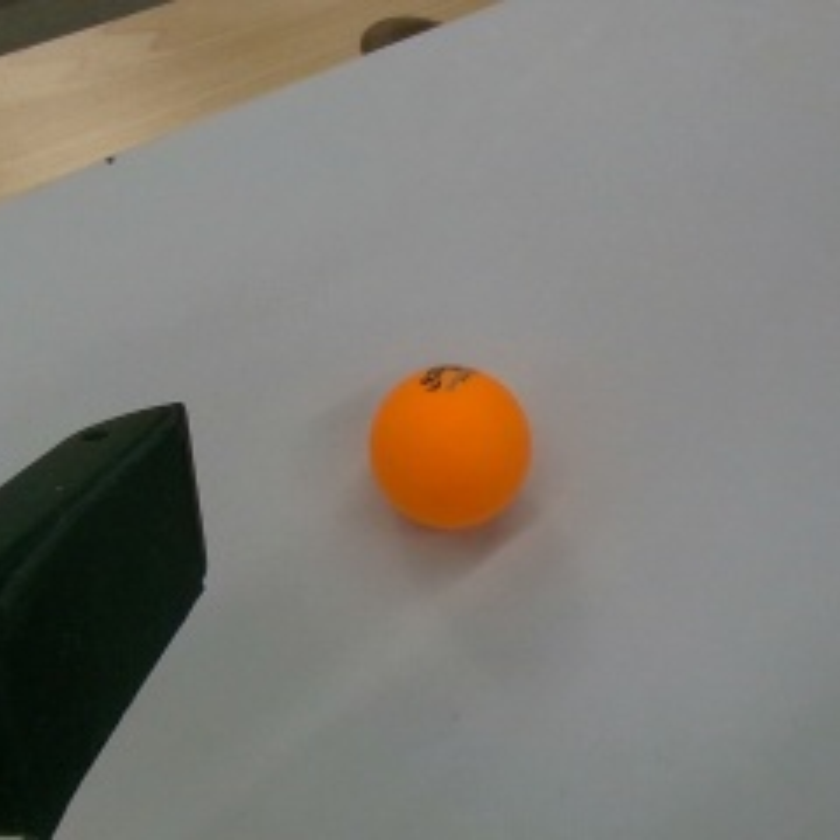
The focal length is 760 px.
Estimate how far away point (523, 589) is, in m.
0.195
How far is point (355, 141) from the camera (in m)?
0.275
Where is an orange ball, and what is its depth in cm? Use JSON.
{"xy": [449, 449], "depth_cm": 17.6}
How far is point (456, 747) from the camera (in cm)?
17.3
